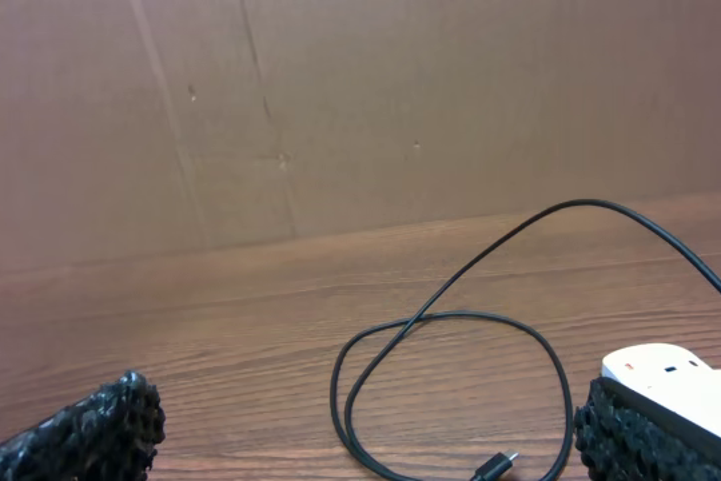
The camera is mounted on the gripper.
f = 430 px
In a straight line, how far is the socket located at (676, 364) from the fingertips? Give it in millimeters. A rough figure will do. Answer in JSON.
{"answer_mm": 290}
